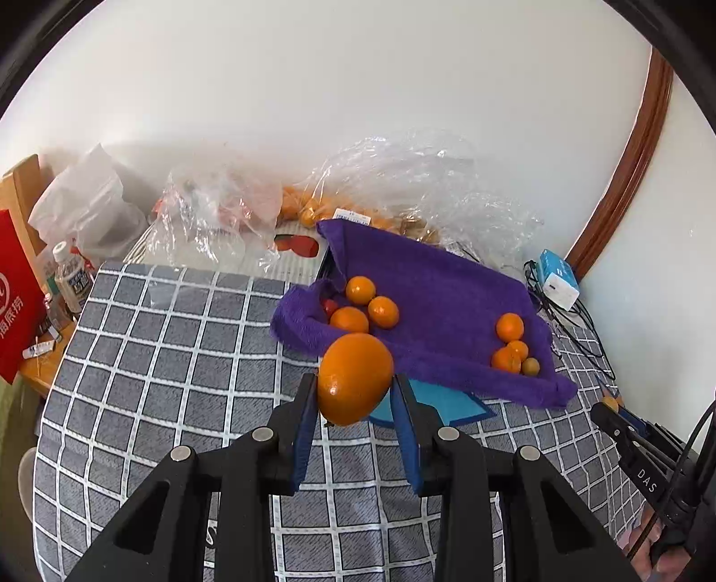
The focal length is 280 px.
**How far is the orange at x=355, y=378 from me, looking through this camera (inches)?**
4.2 inches

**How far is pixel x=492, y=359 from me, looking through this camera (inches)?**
12.0 inches

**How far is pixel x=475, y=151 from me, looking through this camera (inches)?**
17.4 inches

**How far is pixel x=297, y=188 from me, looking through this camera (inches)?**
16.7 inches

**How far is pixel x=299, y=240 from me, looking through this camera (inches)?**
15.6 inches

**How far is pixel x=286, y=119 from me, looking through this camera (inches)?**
15.4 inches

